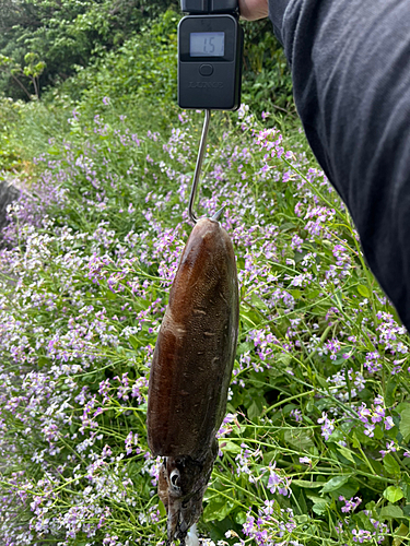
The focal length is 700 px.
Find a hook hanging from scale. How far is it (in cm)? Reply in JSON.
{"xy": [198, 166], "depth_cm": 58.3}
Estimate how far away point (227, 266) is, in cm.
59.5
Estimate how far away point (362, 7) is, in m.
0.427
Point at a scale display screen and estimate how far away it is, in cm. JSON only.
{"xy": [207, 44], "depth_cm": 58.0}
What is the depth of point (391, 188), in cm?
41.1
